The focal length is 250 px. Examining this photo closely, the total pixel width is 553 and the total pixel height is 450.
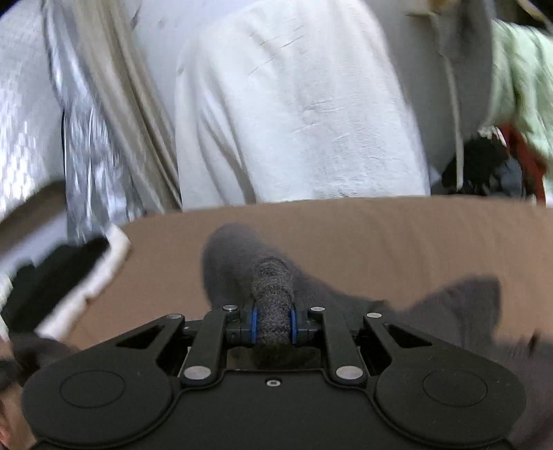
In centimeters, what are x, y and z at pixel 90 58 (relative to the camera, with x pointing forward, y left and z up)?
(78.3, 88.4, 91.0)

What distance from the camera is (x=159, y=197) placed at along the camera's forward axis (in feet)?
4.017

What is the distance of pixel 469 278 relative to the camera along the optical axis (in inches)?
9.30

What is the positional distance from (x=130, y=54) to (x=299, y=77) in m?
1.106

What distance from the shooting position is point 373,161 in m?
0.568

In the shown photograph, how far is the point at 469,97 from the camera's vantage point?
0.452 meters

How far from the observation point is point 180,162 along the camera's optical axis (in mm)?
892

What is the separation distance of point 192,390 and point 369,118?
63.2 cm

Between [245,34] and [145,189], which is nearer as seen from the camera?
[245,34]

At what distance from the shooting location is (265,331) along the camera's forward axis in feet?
0.351

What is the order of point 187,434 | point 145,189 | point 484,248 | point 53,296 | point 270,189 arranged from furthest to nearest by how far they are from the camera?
1. point 145,189
2. point 270,189
3. point 53,296
4. point 484,248
5. point 187,434

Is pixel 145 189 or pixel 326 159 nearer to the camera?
pixel 326 159

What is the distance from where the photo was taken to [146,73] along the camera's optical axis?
1.074 m

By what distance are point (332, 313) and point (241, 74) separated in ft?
2.272

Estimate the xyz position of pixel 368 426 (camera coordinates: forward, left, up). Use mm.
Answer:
(39, -20, -36)

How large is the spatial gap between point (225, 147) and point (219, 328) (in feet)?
2.399

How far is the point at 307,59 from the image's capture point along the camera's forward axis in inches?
20.26

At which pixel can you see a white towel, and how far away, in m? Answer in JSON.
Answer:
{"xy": [304, 114], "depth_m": 0.583}
